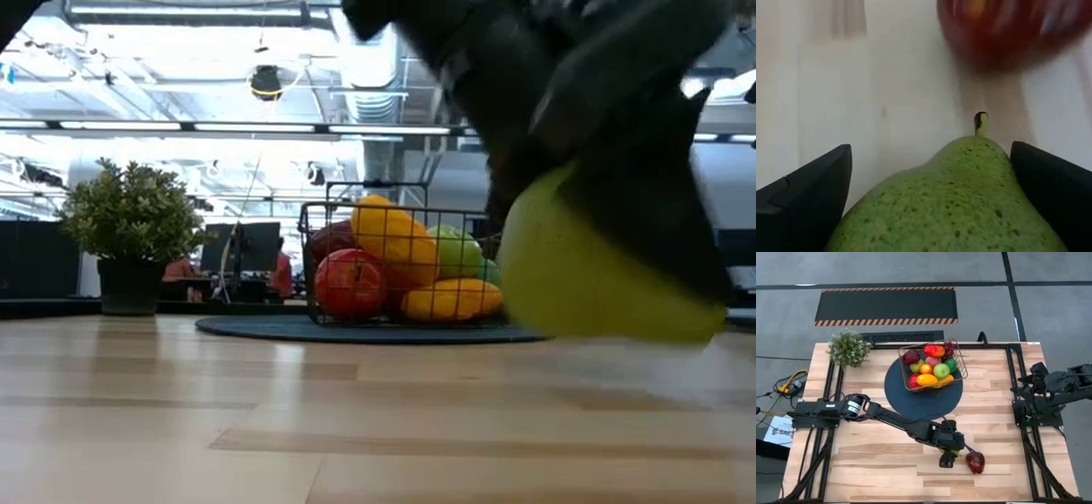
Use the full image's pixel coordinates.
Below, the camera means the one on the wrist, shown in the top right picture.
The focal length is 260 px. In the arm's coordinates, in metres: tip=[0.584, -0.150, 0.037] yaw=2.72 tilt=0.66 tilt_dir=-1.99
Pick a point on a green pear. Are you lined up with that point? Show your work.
Green pear: pixel (951, 196)
Going straight down, the gripper lands at: (924, 164)
Offset right in the image ≈ 0.002 m
Offset up in the image ≈ -0.016 m
Image right, in the arm's axes = (cos(yaw), sin(yaw)) = (cos(2.72), sin(2.72)) = (-0.912, 0.409)
Image up, in the arm's axes = (-sin(yaw), cos(yaw)) = (-0.409, -0.912)
Move = offset right × image right + offset up × image up = 0.002 × (-0.912, 0.409) + (-0.016) × (-0.409, -0.912) = (0.005, 0.015) m
New position = tip + move = (0.584, -0.150) + (0.005, 0.015) = (0.589, -0.135) m
Distance to move = √(0.005² + 0.015²) = 0.016 m
Lined up (within 0.02 m)? 0.016 < 0.02, so yes
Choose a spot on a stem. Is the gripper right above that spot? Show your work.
Stem: pixel (981, 122)
Going straight down, the gripper lands at: (924, 164)
Offset right in the image ≈ 0.033 m
Offset up in the image ≈ 0.024 m
Image right, in the arm's axes = (cos(yaw), sin(yaw)) = (cos(2.72), sin(2.72)) = (-0.912, 0.409)
Image up, in the arm's axes = (-sin(yaw), cos(yaw)) = (-0.409, -0.912)
Move = offset right × image right + offset up × image up = 0.033 × (-0.912, 0.409) + 0.024 × (-0.409, -0.912) = (-0.040, -0.008) m
New position = tip + move = (0.584, -0.150) + (-0.040, -0.008) = (0.544, -0.158) m
Distance to move = √((-0.040)² + (-0.008)²) = 0.041 m
Lined up (within 0.02 m)? 0.041 ≥ 0.02, so no
